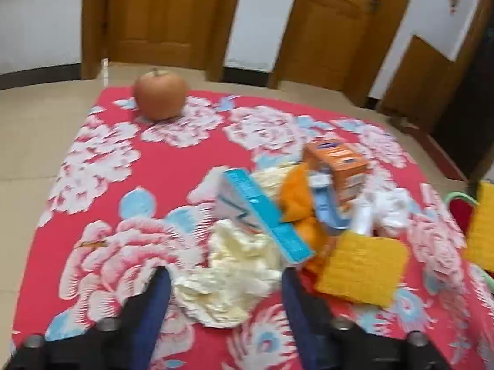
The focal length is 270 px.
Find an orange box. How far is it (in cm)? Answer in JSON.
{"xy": [337, 169], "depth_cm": 20.7}
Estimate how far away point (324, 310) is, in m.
0.09
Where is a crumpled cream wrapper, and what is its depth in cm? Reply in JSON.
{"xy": [233, 278], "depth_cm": 16.8}
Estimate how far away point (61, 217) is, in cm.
20.0
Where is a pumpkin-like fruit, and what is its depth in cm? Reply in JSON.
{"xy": [160, 95], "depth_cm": 28.8}
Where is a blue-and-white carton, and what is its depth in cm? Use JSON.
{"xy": [259, 217], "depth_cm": 17.9}
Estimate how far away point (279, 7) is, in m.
1.39
